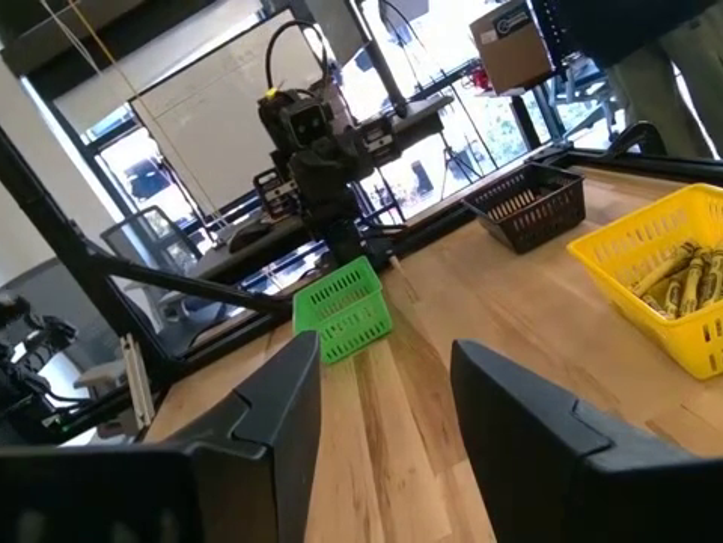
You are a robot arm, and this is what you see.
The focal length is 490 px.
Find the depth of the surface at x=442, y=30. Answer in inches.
132.3 inches
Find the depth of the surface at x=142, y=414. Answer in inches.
27.5 inches
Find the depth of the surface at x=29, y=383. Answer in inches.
31.3 inches
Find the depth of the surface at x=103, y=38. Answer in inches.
132.9 inches
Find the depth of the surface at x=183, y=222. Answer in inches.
134.7 inches
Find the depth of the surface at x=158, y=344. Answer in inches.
30.6 inches
